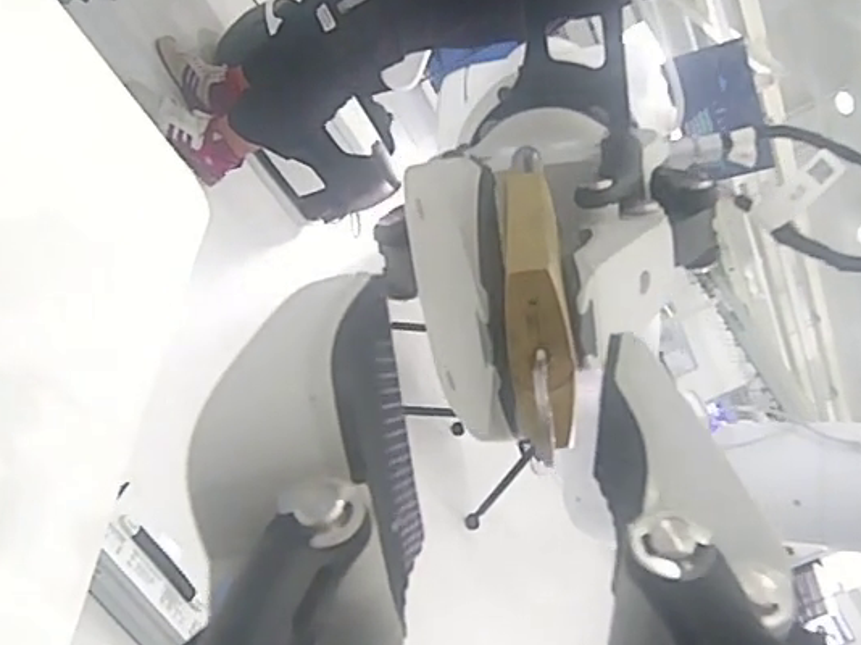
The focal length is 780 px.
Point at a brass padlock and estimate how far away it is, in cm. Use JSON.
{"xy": [532, 286], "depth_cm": 13.8}
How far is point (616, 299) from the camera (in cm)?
15.7
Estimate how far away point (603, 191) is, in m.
0.176
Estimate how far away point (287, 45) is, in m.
1.866
